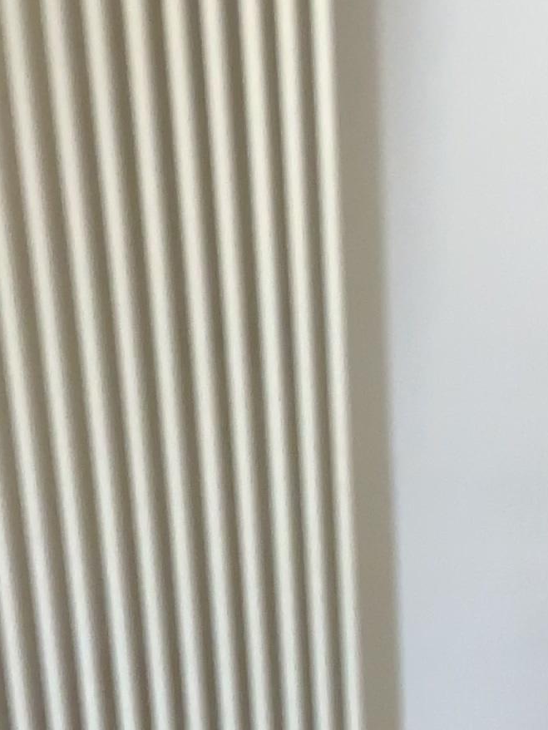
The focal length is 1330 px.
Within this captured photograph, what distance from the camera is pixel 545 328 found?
6.20 ft

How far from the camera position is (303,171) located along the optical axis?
1.68 meters

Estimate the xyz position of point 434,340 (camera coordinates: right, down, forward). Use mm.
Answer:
(223, -34, 1849)

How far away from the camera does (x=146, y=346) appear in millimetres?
1687

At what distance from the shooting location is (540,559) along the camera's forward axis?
1969mm

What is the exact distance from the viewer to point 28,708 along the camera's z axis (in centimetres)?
176

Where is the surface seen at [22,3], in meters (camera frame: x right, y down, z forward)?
(-0.29, -0.41, 1.57)

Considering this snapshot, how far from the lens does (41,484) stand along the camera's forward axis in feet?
5.58

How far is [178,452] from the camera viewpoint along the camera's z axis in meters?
1.72

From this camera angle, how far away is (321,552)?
5.91 feet

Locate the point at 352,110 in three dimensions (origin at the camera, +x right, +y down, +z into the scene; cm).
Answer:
(10, -33, 175)

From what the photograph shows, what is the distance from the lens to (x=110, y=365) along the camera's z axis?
1676mm
